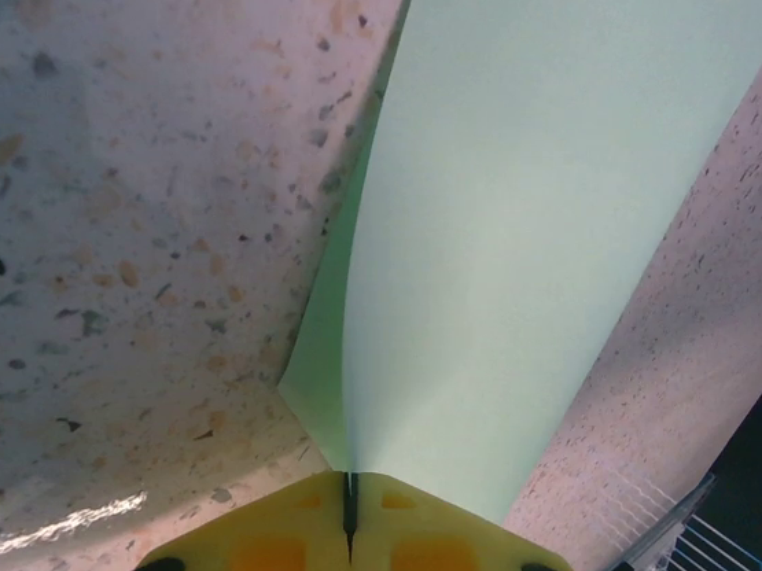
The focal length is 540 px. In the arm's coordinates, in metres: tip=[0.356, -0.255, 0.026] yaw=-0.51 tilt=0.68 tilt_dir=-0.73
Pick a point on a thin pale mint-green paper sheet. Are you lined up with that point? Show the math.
Thin pale mint-green paper sheet: at (556, 111)
Where the gripper would land if lowered straight down: (312, 456)
Offset right in the picture ≈ 0.058 m
Offset up in the picture ≈ 0.053 m
Picture right, in the arm's axes = (cos(yaw), sin(yaw)) = (cos(-0.51), sin(-0.51)) = (0.873, -0.488)
Picture up, in the arm's axes = (-sin(yaw), cos(yaw)) = (0.488, 0.873)
Move = offset right × picture right + offset up × picture up = 0.058 × (0.873, -0.488) + 0.053 × (0.488, 0.873) = (0.076, 0.018) m
Target = tip + move = (0.356, -0.255) + (0.076, 0.018) = (0.432, -0.237) m
Distance to move = √(0.076² + 0.018²) = 0.078 m
Lined up (within 0.02 m)? 0.078 ≥ 0.02, so no
